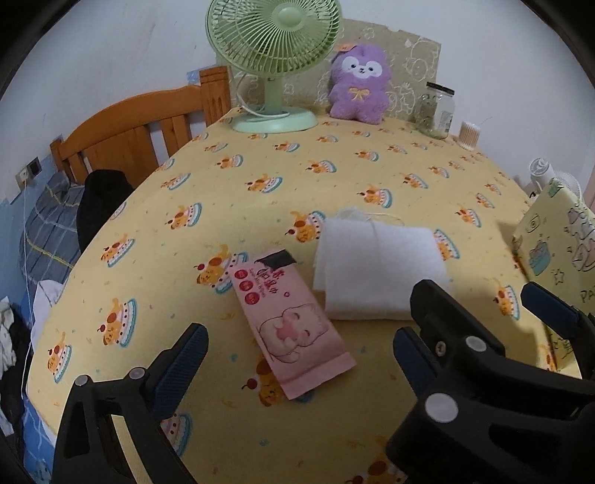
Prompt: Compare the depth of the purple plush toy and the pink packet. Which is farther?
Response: The purple plush toy.

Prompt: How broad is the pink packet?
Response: 0.039 m.

